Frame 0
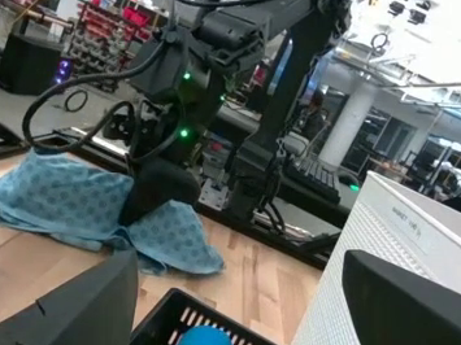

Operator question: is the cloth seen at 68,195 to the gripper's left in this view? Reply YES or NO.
YES
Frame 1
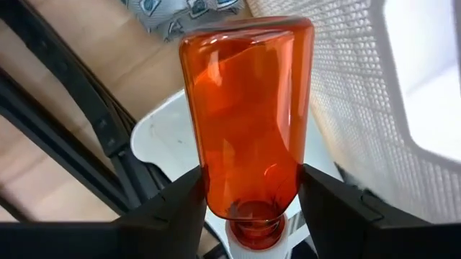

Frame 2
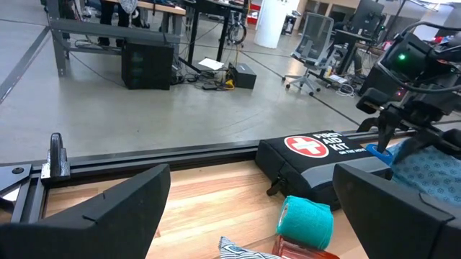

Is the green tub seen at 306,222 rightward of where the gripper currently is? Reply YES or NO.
YES
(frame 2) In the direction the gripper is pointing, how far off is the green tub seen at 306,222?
Estimated 0.106 m.
